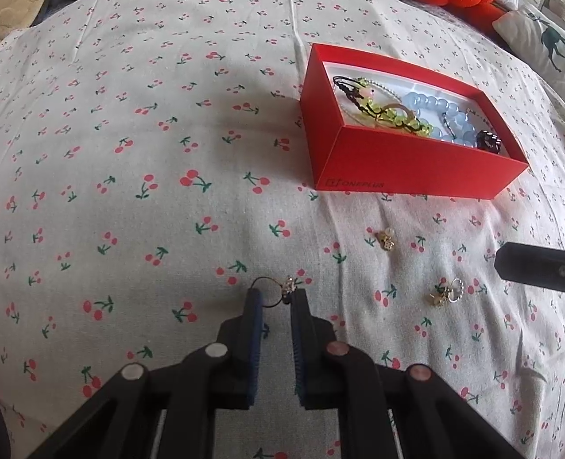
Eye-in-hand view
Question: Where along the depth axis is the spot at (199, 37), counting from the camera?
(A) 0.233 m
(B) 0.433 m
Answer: A

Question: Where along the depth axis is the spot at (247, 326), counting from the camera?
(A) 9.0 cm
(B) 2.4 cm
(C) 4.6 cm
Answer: A

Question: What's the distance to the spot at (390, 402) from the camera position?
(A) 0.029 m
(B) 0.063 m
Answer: B

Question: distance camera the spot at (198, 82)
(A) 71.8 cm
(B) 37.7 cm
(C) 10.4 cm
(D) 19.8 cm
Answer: D

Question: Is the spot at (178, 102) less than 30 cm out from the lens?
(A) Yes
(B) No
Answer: A

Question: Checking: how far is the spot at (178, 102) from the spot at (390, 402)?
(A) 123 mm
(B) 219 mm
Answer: B

